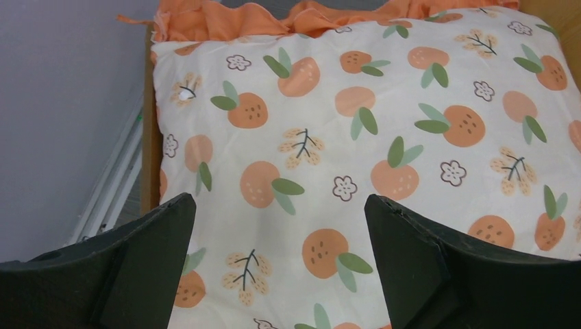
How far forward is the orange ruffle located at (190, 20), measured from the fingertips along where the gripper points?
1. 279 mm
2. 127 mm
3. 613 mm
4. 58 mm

1

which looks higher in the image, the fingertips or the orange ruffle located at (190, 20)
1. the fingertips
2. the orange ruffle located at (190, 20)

2

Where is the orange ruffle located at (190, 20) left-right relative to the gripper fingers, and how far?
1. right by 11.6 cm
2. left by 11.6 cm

2

